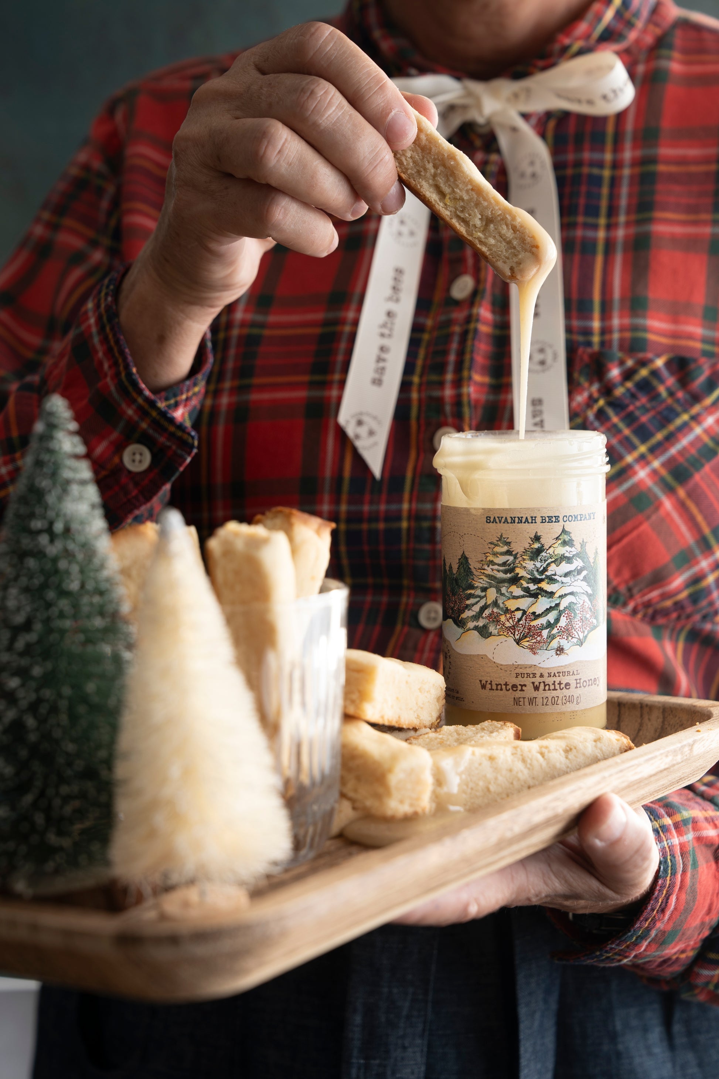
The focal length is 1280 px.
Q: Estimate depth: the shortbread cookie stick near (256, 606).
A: It's roughly 0.434 m from the lens.
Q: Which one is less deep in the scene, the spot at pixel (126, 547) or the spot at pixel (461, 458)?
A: The spot at pixel (126, 547).
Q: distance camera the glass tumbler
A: Somewhere near 0.446 m.
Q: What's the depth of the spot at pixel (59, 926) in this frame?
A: The depth is 0.375 m.
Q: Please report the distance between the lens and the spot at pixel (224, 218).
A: It's 0.600 m away.
